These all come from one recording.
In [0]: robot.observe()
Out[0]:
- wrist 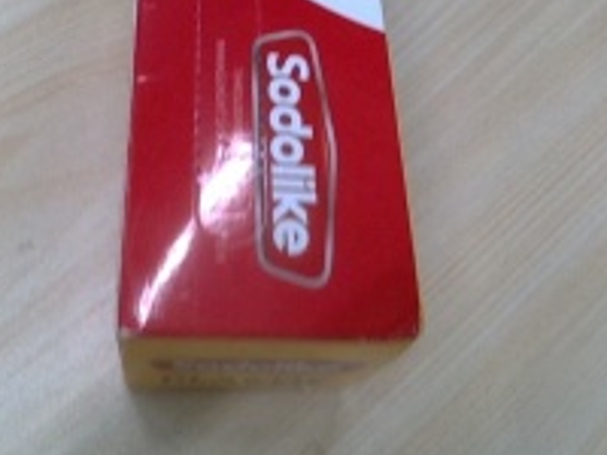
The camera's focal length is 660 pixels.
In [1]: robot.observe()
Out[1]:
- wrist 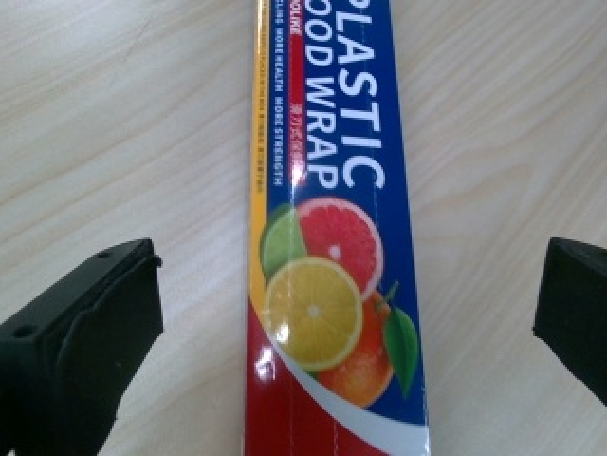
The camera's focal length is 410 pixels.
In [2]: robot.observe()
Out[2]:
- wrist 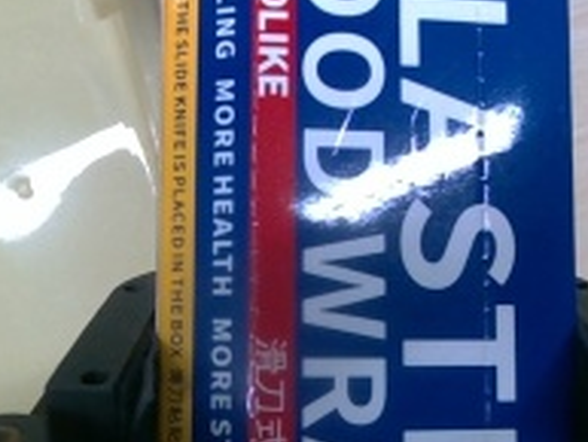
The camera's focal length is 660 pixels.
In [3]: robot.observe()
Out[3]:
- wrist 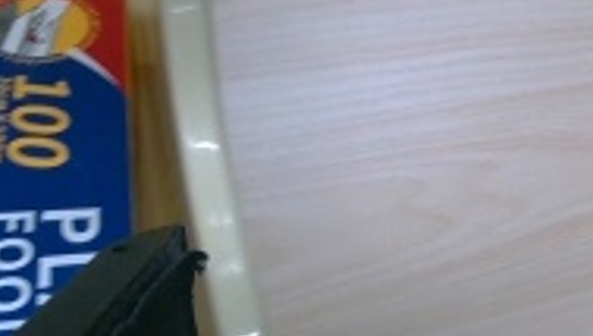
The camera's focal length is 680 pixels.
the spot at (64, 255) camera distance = 17.7 centimeters
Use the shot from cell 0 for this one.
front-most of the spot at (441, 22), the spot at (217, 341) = The spot at (217, 341)
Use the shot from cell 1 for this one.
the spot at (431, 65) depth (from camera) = 21.9 centimeters
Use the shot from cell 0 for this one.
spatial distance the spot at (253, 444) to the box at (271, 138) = 7.2 centimeters
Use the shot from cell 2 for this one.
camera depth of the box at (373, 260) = 8.5 centimeters
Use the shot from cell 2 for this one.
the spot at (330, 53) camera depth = 8.9 centimeters
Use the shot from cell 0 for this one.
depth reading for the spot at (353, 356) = 13.0 centimeters
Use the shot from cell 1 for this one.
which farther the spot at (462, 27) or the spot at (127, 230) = The spot at (462, 27)
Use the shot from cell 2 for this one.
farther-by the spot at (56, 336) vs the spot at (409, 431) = 25.1 centimeters
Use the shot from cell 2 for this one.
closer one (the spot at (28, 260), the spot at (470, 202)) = The spot at (470, 202)
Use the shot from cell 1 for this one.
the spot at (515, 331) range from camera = 18.3 centimeters
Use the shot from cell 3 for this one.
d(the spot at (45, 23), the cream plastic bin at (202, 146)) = 9.5 centimeters
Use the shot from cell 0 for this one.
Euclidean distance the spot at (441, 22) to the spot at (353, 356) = 12.8 centimeters
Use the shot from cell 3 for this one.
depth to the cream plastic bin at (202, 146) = 15.8 centimeters
